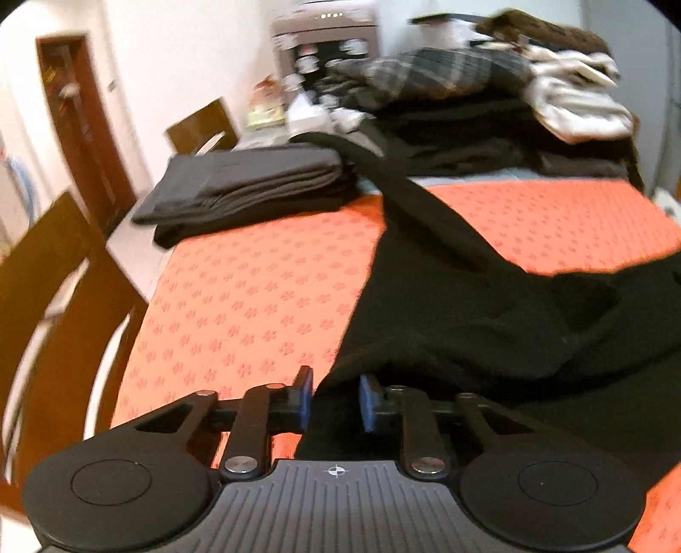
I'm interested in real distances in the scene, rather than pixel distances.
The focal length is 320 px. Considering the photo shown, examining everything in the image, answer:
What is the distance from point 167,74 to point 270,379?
1088 millimetres

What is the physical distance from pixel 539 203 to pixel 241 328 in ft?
1.27

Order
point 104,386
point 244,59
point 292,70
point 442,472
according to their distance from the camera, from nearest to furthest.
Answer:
point 442,472
point 104,386
point 292,70
point 244,59

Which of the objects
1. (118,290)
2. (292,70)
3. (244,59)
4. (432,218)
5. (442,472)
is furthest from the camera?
(244,59)

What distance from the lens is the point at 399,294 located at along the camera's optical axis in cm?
25.0

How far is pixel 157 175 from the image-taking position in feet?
3.23

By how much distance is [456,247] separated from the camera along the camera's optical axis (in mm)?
263

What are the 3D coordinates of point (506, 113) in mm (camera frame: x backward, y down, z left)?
(-345, -251, -237)

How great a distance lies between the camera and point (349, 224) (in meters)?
0.35

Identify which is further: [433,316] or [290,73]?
[290,73]

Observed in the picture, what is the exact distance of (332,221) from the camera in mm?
354

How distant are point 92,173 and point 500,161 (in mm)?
3518

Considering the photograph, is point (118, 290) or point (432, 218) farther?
point (118, 290)

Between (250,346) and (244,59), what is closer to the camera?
(250,346)

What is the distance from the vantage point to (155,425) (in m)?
0.07

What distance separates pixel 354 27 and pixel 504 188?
60.4 centimetres

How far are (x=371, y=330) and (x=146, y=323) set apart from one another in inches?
8.30

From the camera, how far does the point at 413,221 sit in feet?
0.98

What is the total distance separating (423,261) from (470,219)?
109 mm

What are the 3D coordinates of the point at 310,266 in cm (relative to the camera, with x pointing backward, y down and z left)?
(-29.7, -2.4, 2.6)

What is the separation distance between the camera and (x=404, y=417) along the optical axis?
0.265ft

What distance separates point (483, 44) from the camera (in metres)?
0.41

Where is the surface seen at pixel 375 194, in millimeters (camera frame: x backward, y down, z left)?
(-394, -127, -49)
